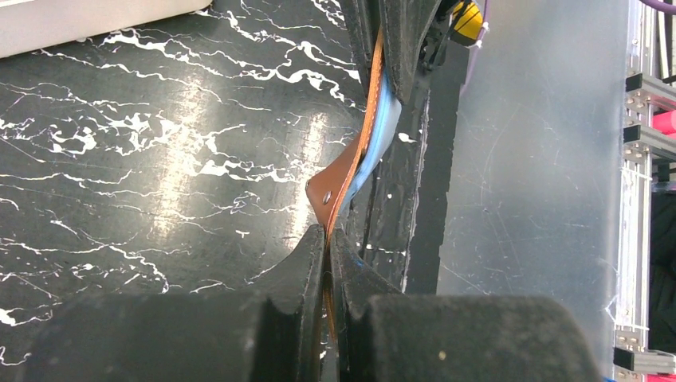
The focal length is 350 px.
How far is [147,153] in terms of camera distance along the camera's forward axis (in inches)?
15.45

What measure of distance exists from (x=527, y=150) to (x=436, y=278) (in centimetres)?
27.9

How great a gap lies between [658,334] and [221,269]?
2.894 feet

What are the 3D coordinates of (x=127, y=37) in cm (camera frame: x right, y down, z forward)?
(-23.9, -18.3, 39.7)

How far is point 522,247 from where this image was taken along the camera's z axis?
55.7 cm

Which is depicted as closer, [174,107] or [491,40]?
[174,107]

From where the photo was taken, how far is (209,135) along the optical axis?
0.417m

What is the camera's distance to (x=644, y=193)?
0.671 m

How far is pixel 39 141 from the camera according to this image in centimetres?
36.0

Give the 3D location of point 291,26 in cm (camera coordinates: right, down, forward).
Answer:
(-5.5, -22.8, 46.5)

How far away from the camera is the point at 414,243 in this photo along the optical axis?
49.1 cm

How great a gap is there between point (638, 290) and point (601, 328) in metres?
0.122

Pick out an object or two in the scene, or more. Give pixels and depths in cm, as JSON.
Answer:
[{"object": "card holder", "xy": [351, 159], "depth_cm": 13.8}]

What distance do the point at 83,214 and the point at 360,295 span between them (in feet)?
1.310

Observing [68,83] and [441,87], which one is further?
[441,87]

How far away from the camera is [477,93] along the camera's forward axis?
55.8cm

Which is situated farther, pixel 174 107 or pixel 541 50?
pixel 541 50

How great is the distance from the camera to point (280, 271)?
0.092 metres
